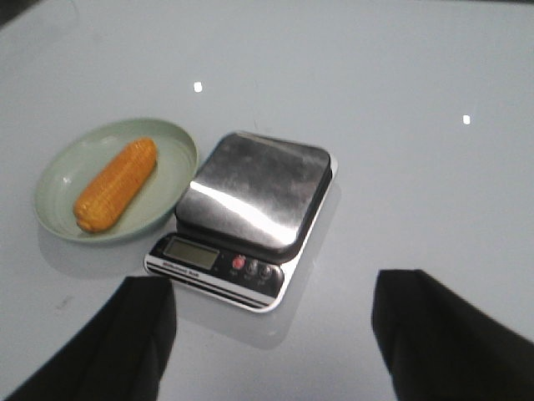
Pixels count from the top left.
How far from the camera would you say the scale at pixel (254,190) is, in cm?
About 42.7 centimeters
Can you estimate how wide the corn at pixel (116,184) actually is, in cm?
About 4.6 centimeters
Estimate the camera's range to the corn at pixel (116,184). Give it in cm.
About 45.8 centimeters
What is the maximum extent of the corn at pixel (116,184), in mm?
About 134 millimeters
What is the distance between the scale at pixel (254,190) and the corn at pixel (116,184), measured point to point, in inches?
About 6.2 inches
